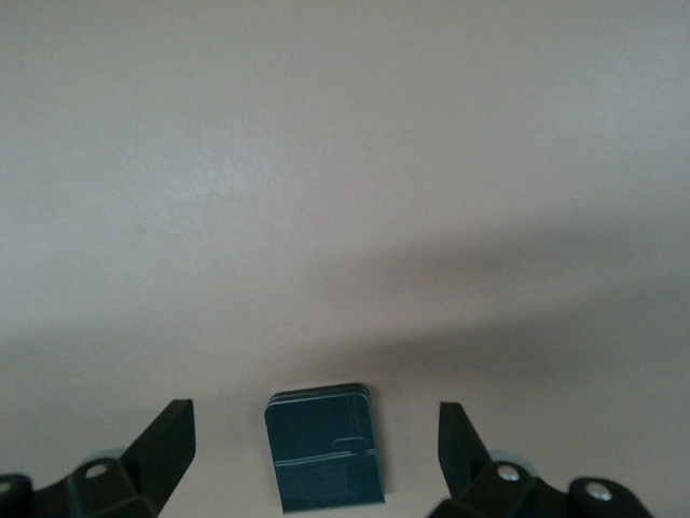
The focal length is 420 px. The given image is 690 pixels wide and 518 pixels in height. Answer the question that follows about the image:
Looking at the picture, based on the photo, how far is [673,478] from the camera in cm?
28.4

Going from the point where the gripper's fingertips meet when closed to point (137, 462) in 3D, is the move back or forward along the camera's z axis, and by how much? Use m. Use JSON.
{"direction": "back", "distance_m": 0.051}

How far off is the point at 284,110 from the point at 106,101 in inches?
4.77

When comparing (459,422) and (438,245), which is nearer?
(459,422)

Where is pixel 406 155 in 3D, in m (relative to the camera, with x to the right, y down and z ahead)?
(0.038, -0.068, 0.271)

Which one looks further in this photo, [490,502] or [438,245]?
[438,245]

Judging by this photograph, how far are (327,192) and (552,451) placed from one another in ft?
0.774

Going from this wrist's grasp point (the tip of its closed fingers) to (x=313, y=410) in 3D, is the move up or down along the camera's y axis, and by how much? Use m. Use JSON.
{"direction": "down", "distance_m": 0.040}

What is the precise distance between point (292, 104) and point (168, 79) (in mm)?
85

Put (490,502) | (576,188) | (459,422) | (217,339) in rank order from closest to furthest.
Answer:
(490,502), (459,422), (576,188), (217,339)

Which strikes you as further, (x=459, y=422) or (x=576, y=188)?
(x=576, y=188)

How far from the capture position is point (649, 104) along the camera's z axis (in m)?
0.259

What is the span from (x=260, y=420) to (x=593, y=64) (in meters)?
0.323

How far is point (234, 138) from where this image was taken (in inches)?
10.86

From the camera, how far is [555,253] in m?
0.273

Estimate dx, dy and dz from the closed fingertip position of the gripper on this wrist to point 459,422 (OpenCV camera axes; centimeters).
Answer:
(4.6, -0.9, -3.4)

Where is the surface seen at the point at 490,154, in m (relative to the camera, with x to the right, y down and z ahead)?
(0.092, -0.068, 0.268)

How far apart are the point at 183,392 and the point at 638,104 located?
1.178 ft

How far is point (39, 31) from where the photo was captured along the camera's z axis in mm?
275

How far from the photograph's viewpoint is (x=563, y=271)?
0.898 feet

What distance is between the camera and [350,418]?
0.911 ft

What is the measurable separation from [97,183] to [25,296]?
9.9 cm

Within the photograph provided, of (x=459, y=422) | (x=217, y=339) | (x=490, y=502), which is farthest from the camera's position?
(x=217, y=339)

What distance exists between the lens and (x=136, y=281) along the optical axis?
0.954 ft

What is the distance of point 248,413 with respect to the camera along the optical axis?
0.972ft

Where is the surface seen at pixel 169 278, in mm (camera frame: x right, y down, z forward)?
(-124, 13, 289)

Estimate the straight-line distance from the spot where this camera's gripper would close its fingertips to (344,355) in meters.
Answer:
0.125
